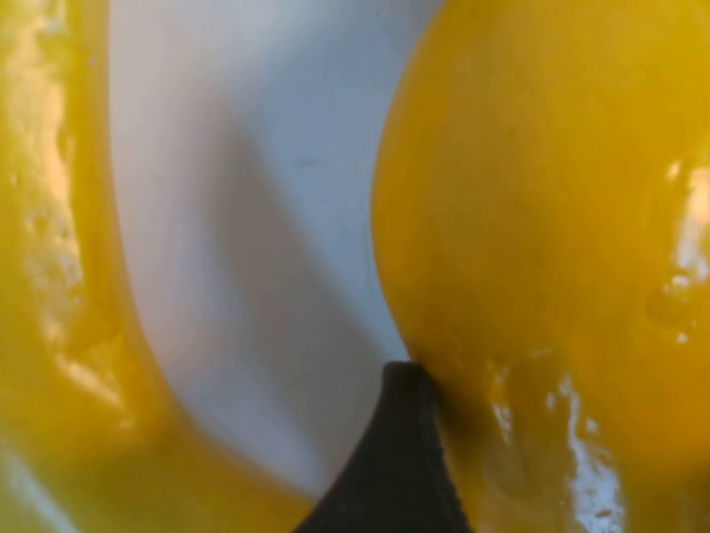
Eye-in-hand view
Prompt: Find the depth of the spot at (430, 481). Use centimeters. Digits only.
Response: 6.9

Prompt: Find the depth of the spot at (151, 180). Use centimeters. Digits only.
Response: 14.3

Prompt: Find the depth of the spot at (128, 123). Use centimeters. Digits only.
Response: 14.1

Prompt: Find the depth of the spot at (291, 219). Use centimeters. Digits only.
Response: 14.8

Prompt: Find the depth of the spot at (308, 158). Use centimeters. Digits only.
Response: 14.6

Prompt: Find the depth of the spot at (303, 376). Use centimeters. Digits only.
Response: 15.3

